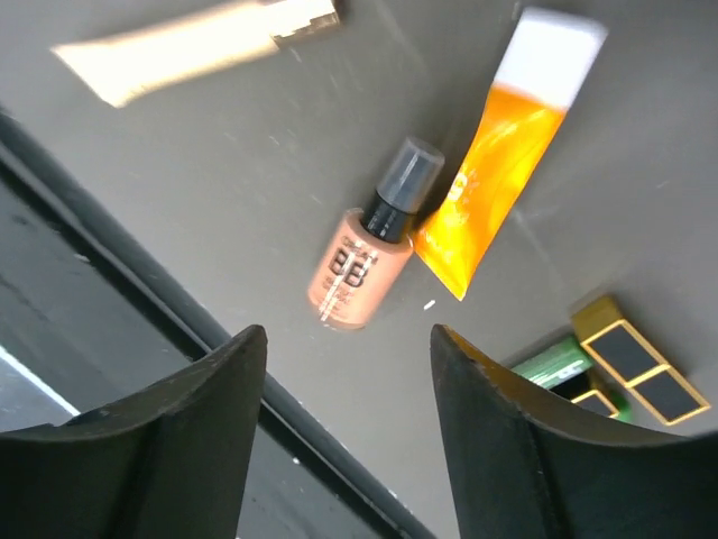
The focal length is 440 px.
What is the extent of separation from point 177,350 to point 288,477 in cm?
13.2

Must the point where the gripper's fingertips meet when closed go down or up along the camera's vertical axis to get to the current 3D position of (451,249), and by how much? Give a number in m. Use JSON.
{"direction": "up", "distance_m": 0.031}

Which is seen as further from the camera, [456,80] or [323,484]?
[323,484]

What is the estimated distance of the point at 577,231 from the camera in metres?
0.213

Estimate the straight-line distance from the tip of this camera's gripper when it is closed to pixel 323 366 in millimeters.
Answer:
140

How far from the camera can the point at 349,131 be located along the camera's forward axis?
207mm

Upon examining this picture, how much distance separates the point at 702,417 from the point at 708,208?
0.433 ft

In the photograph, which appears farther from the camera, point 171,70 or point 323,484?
point 323,484

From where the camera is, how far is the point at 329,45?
0.191m

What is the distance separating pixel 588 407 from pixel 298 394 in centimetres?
17.6

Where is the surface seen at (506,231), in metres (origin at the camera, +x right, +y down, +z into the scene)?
(0.074, -0.021, 0.219)

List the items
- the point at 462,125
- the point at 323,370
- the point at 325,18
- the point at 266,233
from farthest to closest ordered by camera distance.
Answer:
the point at 323,370, the point at 266,233, the point at 462,125, the point at 325,18

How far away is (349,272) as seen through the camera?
206 mm

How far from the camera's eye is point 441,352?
129 mm

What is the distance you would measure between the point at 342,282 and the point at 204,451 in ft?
0.425

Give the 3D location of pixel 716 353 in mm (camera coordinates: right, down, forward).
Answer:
(191, 43, 232)

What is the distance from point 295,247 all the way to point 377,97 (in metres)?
0.090

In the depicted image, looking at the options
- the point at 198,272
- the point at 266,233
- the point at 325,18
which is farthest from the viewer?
the point at 198,272

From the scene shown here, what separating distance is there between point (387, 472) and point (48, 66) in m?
0.323

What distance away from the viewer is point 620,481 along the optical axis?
0.159 ft

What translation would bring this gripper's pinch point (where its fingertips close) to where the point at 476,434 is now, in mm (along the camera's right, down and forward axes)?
(29, 14, -55)

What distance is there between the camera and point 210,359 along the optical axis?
108 mm

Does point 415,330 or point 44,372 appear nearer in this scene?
point 415,330

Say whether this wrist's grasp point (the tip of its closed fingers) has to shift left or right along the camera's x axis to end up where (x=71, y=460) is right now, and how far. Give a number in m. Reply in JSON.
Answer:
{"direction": "left", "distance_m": 0.026}

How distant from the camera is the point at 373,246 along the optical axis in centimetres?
19.8

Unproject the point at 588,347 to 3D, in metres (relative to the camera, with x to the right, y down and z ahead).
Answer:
(0.115, 0.037, 0.219)

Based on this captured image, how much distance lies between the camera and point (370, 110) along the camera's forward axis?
0.201 meters
